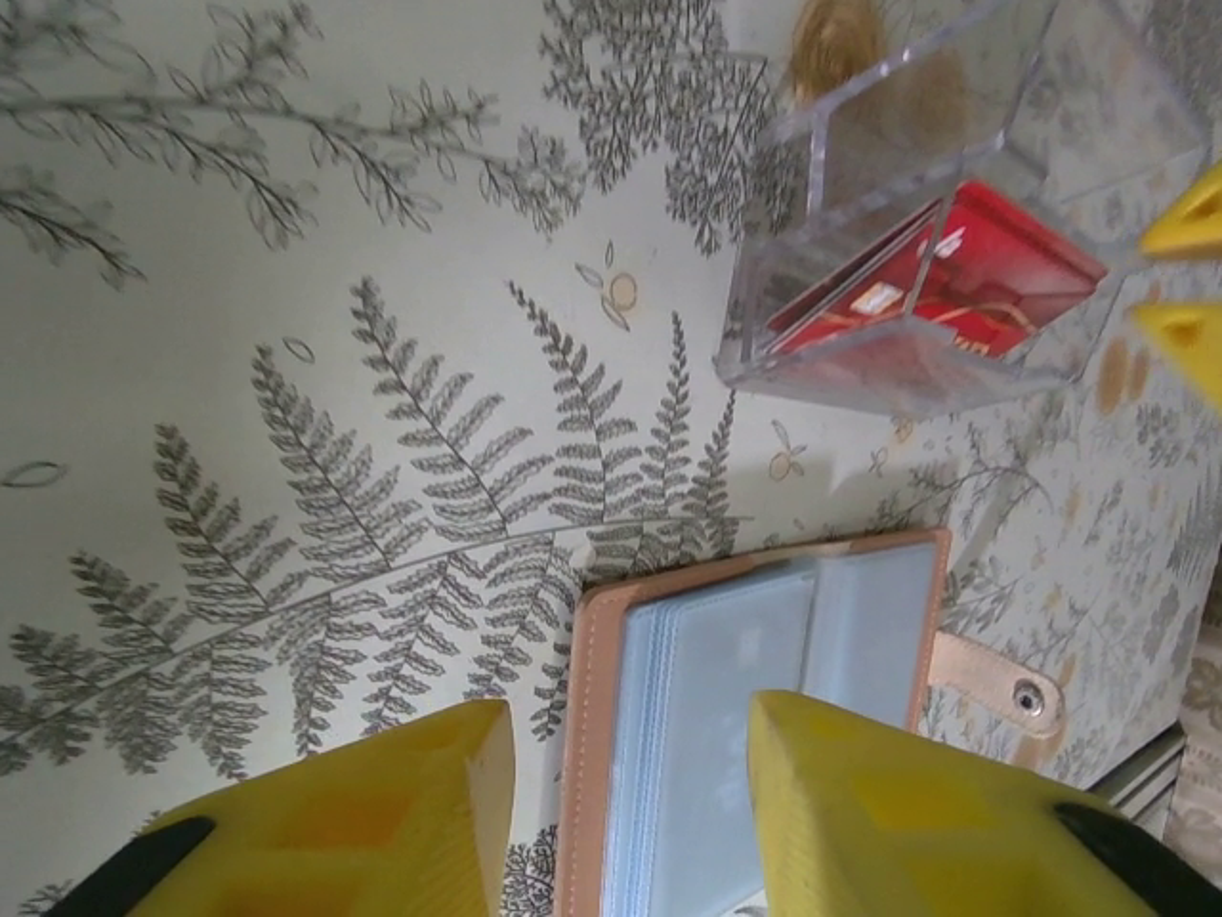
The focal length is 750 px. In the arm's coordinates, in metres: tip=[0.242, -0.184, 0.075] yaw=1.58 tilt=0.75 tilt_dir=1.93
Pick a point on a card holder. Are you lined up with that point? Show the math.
Card holder: pixel (829, 621)
Going straight down, the gripper lands at: (411, 594)
Gap right in the image ≈ 0.122 m
Gap up in the image ≈ -0.039 m
Image right, in the arm's axes = (cos(yaw), sin(yaw)) = (cos(1.58), sin(1.58)) = (-0.009, 1.000)
Image up, in the arm's axes = (-sin(yaw), cos(yaw)) = (-1.000, -0.009)
Move = gap right · image right + gap up · image up = 0.122 · (-0.009, 1.000) + (-0.039) · (-1.000, -0.009) = (0.038, 0.122) m
Goal = tip + move = (0.242, -0.184) + (0.038, 0.122) = (0.280, -0.062) m
Distance to move = √(0.038² + 0.122²) = 0.128 m
Lined up (within 0.02 m)? 0.128 ≥ 0.02, so no
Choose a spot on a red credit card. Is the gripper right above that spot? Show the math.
Red credit card: pixel (1003, 277)
Going straight down, the gripper lands at: (411, 594)
Gap right in the image ≈ 0.135 m
Gap up in the image ≈ 0.057 m
Image right, in the arm's axes = (cos(yaw), sin(yaw)) = (cos(1.58), sin(1.58)) = (-0.009, 1.000)
Image up, in the arm's axes = (-sin(yaw), cos(yaw)) = (-1.000, -0.009)
Move = gap right · image right + gap up · image up = 0.135 · (-0.009, 1.000) + 0.057 · (-1.000, -0.009) = (-0.058, 0.134) m
Goal = tip + move = (0.242, -0.184) + (-0.058, 0.134) = (0.184, -0.050) m
Distance to move = √((-0.058)² + 0.134²) = 0.146 m
Lined up (within 0.02 m)? 0.146 ≥ 0.02, so no
